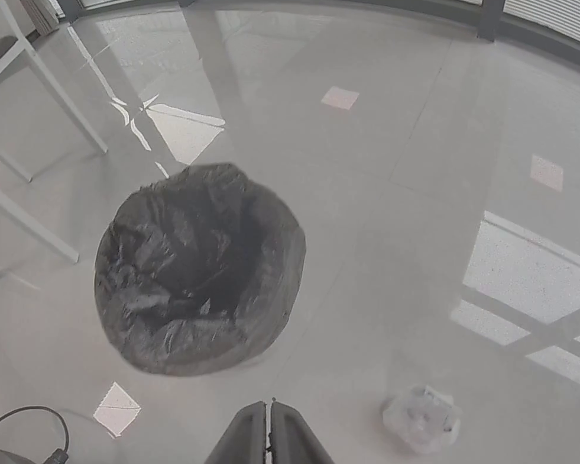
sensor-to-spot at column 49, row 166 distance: 0.841 meters.
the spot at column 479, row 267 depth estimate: 0.503 meters.
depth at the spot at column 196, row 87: 0.908 meters.
